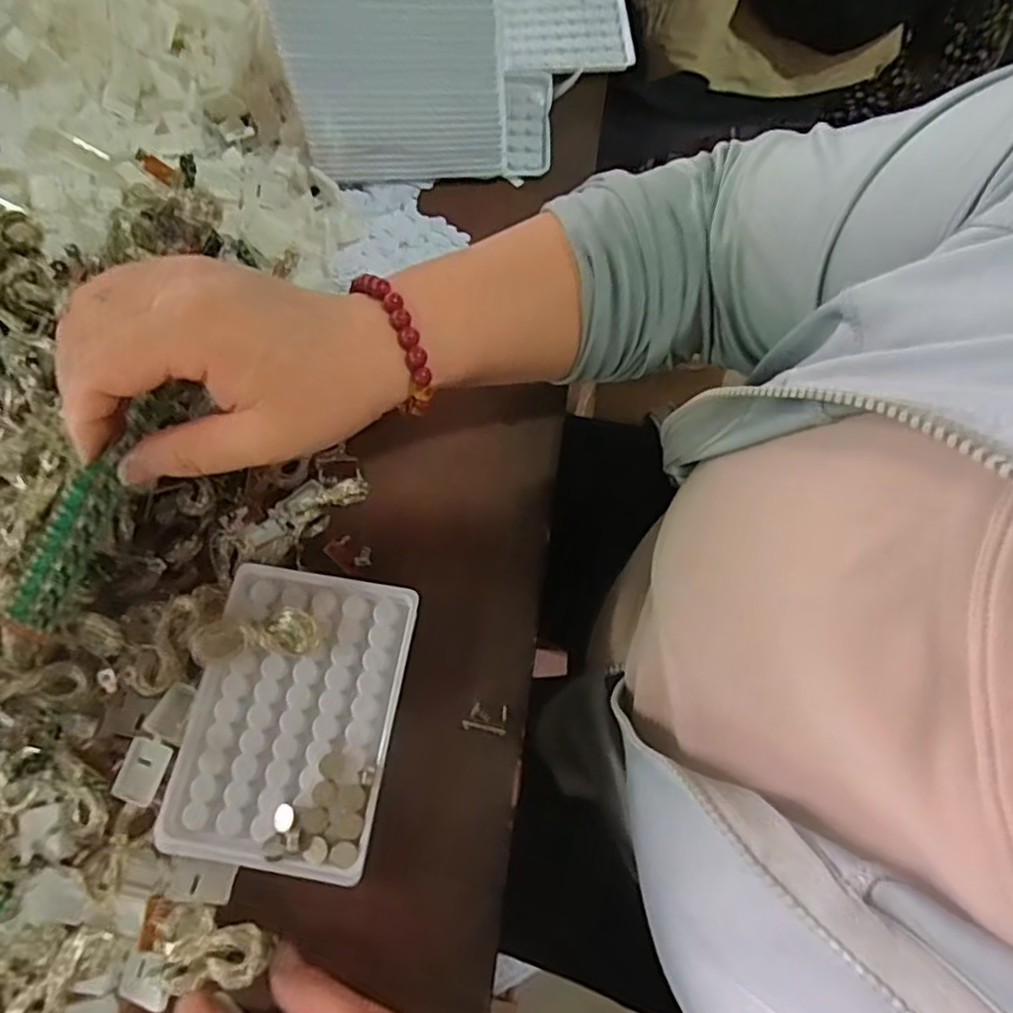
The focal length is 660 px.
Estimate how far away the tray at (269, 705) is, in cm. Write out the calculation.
Edges: (316, 573), (255, 870)
Real span ≈ 14.6 cm
Span in the image = √((316 - 255)² + (870 - 573)²) = 303 px
Depth = focal length × real span / span in the image = 660 × 14.6 / 303 = 31.8 cm
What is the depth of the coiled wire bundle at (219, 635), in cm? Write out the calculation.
Edges: (119, 676), (316, 619)
Real span ≈ 10.0 cm
Span in the image = √((316 - 119)² + (676 - 619)²) = 205 px
Depth = focal length × real span / span in the image = 660 × 10.0 / 205 = 32.2 cm
